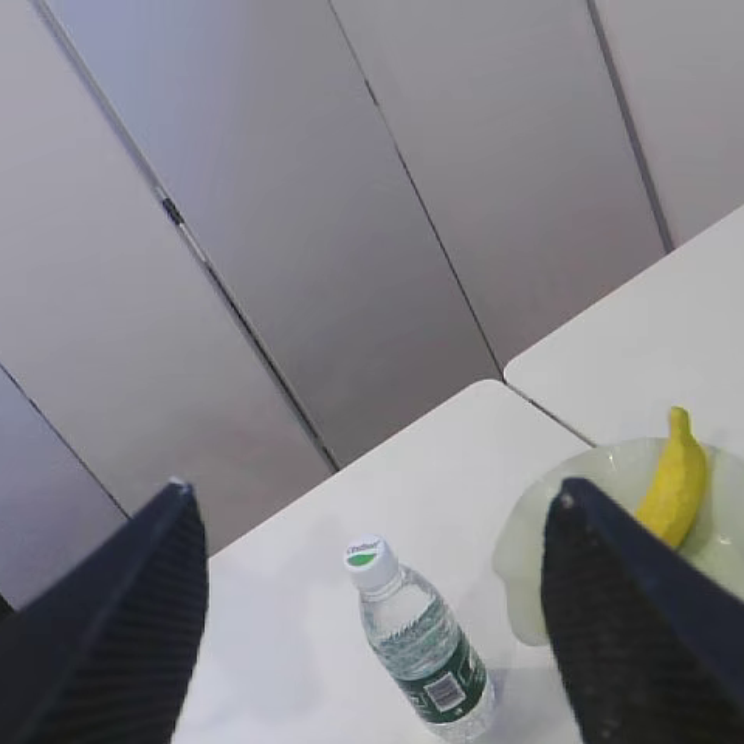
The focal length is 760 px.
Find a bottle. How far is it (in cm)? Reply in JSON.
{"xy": [422, 639], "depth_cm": 52.1}
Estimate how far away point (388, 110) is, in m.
1.337
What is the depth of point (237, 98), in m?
1.217
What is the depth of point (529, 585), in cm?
60.7
